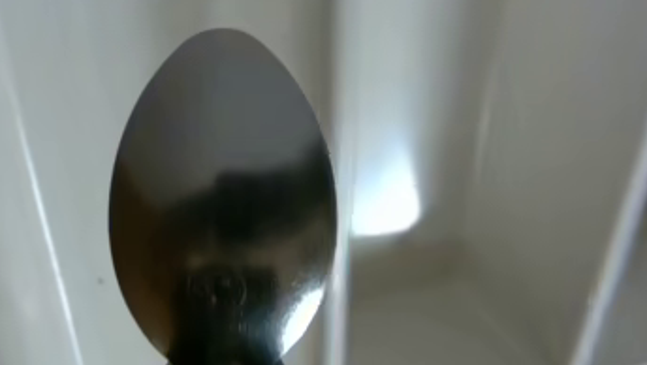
Kindly provide the distance between the point at (160, 190) and the point at (23, 175). Report lengths in cm. Answer: 9.4
Calculate the distance from the point at (442, 219) to the point at (550, 143). Report lengths in cm. Answer: 4.8
Tell me the distance between the point at (623, 335) and the point at (491, 356). Report lengths in cm. Answer: 5.0
